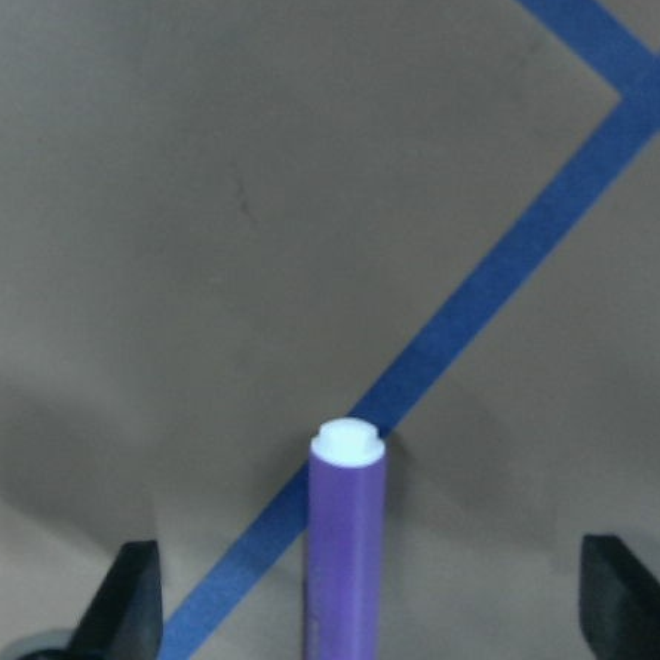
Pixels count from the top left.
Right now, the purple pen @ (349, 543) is 2 centimetres from the gripper tips.
